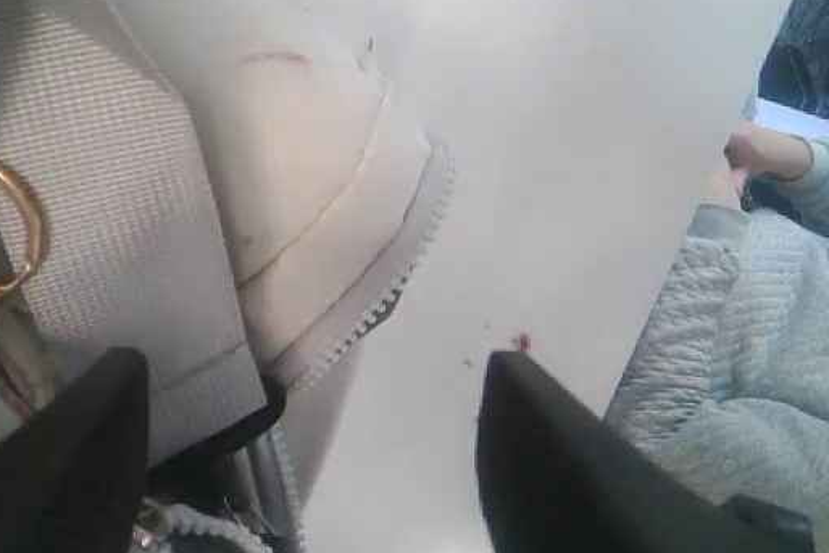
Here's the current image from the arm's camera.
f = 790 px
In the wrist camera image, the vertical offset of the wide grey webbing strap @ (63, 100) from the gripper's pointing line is 1.4 in up.
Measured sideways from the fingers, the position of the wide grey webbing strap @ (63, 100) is 1.8 in to the left.
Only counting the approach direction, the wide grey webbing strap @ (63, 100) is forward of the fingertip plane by 1.4 in.
